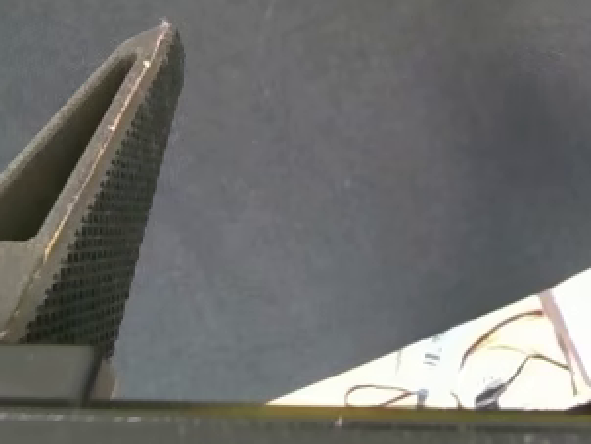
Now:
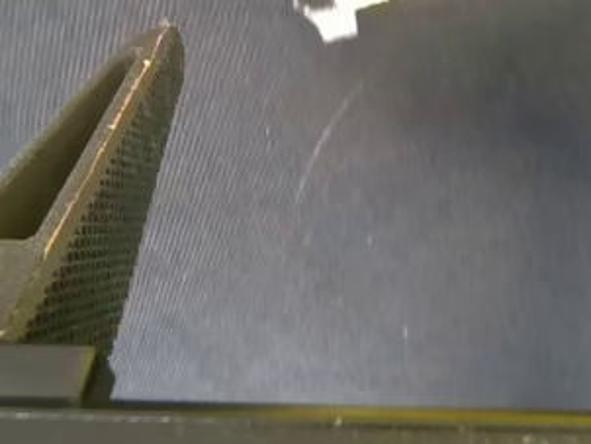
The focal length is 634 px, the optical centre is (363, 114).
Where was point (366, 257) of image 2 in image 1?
[311, 105]
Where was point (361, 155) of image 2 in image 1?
[301, 12]
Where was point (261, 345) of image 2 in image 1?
[234, 203]
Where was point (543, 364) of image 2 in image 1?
[458, 206]
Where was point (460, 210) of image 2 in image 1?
[375, 55]
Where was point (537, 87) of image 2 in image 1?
out of view
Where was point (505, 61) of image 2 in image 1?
out of view
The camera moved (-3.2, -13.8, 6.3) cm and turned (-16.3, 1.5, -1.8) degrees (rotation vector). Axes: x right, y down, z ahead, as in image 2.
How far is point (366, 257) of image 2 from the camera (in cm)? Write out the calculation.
Match in image 1: (311, 105)
Lens distortion: small
Corrected for the turn = (311, 105) rotated by (16.3, -1.5, 1.8) degrees = (295, -83)
Parallax in y = -83 - 257 = -340 px
Pixels from centre = -83 - 114 = -197 px
Depth = (focal length * move down - pixels from centre * move ahead) / parallax = (634 * (-13.8) - (-197) * 6.3) / (-340) = (-8749.2 - (-1241.1)) / (-340) = -7508.1 / (-340) = 22.1 cm
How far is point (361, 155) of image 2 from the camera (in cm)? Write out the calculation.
Match in image 1: (301, 12)
Lens distortion: small
Corrected for the turn = (301, 12) rotated by (16.3, -1.5, 1.8) degrees = (284, -191)
Parallax in y = -191 - 155 = -346 px
Pixels from centre = -191 - 114 = -305 px
Depth = (focal length * move down - pixels from centre * move ahead) / parallax = (634 * (-13.8) - (-305) * 6.3) / (-346) = (-8749.2 - (-1921.5)) / (-346) = -6827.7 / (-346) = 19.7 cm
